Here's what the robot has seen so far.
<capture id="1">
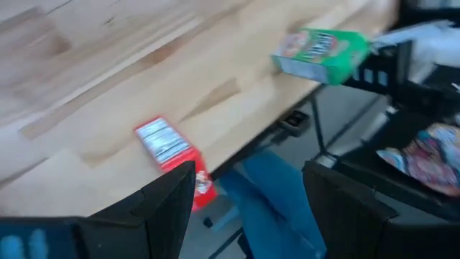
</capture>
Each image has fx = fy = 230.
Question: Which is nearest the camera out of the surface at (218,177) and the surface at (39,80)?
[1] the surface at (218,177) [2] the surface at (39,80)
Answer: [2]

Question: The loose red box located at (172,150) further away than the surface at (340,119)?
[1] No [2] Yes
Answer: [1]

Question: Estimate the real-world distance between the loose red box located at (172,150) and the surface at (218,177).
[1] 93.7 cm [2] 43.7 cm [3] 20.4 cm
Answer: [3]

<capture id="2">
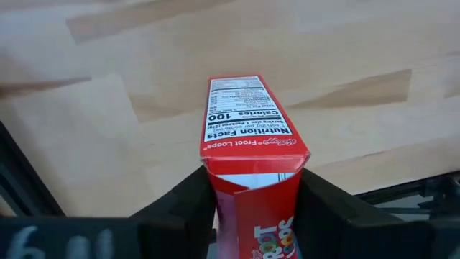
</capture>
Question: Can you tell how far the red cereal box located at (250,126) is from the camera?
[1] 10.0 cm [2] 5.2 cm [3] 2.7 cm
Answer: [1]

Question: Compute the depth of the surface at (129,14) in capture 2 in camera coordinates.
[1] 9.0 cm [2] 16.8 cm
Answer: [2]

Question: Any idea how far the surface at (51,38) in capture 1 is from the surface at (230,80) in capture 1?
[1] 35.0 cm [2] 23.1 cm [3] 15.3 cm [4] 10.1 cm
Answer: [2]

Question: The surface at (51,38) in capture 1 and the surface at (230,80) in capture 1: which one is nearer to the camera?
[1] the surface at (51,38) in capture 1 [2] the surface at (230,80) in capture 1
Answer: [1]

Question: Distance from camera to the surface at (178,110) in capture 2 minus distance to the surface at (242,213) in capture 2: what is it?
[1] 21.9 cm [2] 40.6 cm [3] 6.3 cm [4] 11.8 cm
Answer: [4]

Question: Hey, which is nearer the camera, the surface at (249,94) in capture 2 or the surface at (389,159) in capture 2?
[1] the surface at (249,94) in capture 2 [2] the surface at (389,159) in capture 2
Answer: [1]

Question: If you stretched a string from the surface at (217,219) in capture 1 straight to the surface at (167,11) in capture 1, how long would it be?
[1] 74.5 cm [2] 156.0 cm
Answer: [2]

